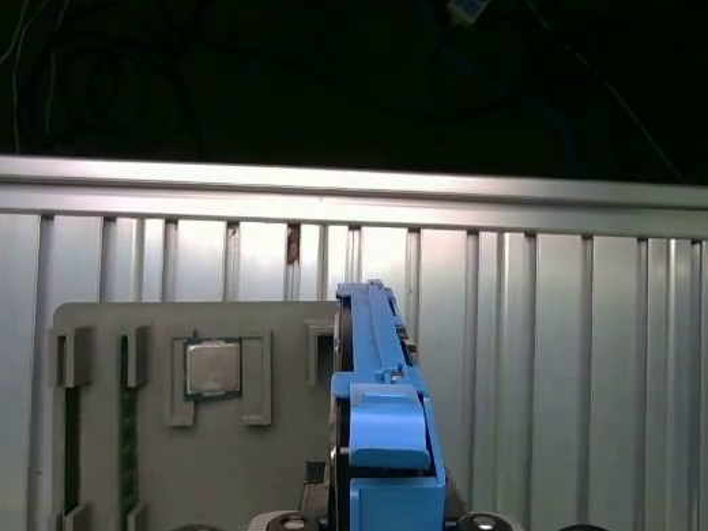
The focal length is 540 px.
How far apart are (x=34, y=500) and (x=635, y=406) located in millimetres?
399

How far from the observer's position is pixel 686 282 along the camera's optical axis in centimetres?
37.1

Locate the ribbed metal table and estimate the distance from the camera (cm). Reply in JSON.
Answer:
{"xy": [592, 354], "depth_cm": 36.4}

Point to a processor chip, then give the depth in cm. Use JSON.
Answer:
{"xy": [214, 368], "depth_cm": 32.7}

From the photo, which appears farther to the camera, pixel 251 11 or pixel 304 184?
pixel 251 11

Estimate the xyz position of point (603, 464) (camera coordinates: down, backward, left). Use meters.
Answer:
(0.135, -0.360, -0.169)

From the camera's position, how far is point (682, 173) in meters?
1.220

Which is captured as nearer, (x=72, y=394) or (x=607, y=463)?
(x=72, y=394)

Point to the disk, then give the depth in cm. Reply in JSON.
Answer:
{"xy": [381, 409], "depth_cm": 11.9}

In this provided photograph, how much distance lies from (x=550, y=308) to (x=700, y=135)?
1125 mm

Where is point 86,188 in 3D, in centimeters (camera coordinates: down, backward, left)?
(-5.0, -34.6, 17.3)

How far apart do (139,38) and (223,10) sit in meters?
0.192

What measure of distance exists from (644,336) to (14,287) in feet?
1.373

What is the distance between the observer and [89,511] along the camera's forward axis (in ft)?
1.060

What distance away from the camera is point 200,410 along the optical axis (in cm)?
33.2

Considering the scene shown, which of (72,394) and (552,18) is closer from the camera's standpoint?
(72,394)

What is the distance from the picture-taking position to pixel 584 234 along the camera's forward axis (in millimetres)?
368

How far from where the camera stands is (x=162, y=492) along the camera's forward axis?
1.077 feet

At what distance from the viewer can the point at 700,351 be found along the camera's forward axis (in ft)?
1.211

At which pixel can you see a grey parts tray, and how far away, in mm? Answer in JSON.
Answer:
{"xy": [226, 490], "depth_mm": 331}

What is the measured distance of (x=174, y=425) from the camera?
32.3cm
